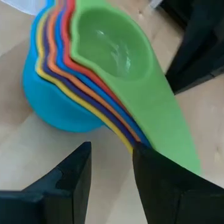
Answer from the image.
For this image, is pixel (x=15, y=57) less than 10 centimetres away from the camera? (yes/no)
No
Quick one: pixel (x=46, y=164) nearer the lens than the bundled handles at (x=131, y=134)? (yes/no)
No
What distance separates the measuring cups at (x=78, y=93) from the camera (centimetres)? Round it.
10 centimetres
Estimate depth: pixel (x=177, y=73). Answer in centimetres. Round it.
15 centimetres
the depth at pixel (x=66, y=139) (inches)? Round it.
6 inches
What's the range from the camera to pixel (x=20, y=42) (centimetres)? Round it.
16 centimetres
